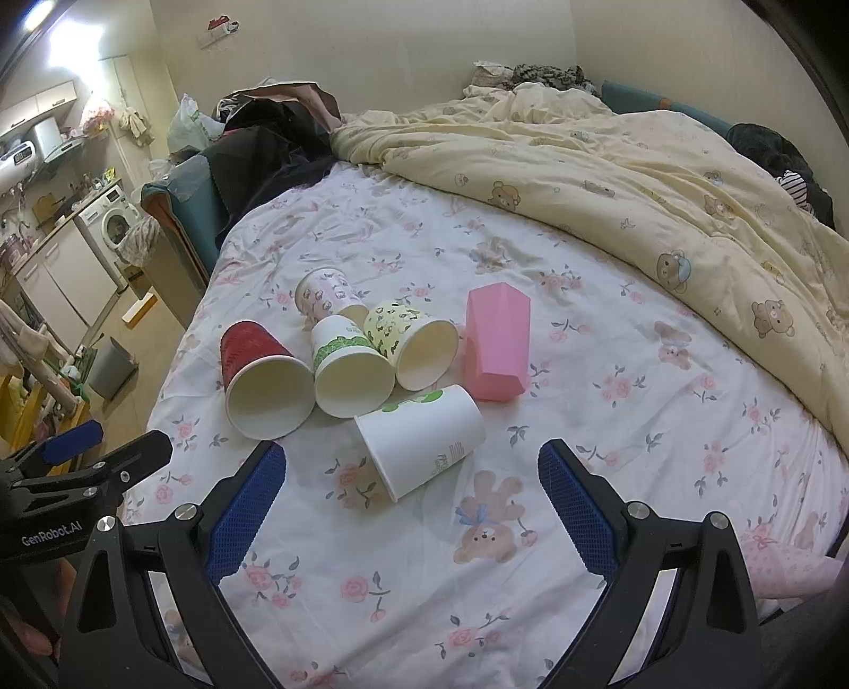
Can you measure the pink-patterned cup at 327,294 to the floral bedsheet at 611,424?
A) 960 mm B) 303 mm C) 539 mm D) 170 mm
B
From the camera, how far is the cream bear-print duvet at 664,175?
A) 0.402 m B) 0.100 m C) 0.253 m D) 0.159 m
A
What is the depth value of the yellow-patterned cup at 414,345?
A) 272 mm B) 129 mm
A
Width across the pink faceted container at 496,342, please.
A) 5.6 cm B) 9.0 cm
A
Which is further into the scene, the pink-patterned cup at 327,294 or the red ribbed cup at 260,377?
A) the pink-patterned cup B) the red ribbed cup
A
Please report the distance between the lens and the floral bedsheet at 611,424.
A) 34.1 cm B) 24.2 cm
B
